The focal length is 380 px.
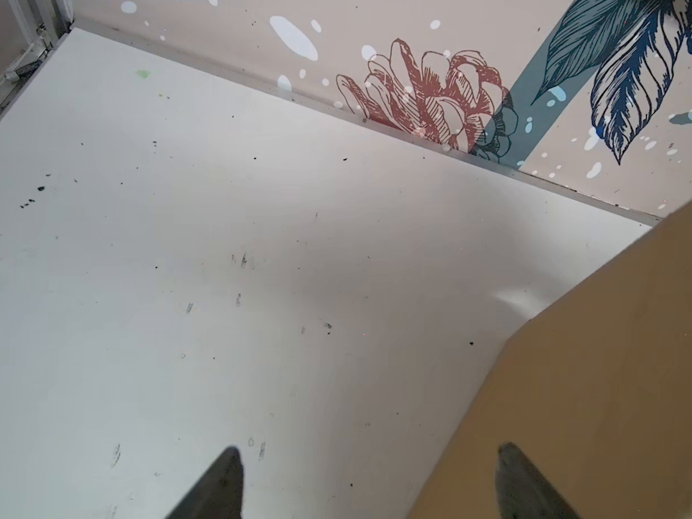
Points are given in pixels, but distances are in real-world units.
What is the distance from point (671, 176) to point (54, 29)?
0.862 meters

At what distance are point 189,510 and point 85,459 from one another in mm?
260

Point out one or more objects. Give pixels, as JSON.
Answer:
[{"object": "lid", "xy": [617, 383]}]

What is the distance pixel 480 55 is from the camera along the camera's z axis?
1.460 feet

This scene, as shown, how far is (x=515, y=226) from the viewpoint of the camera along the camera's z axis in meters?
0.491

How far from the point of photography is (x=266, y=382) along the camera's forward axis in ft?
1.069

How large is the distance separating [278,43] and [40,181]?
11.19 inches

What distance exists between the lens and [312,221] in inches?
16.01

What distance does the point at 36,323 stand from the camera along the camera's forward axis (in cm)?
30.0

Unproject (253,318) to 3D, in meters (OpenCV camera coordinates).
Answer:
(-0.081, 0.049, 0.345)

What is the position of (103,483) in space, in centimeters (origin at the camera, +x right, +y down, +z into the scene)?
(-16.2, 14.1, 27.1)

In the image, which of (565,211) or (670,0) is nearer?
(670,0)

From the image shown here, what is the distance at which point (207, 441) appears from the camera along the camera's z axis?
0.297 m

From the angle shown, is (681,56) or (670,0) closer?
(670,0)

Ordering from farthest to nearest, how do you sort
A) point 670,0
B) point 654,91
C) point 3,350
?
point 654,91 → point 670,0 → point 3,350

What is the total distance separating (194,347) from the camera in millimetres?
323

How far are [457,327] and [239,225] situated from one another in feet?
0.807

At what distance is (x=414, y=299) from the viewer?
40.0 cm
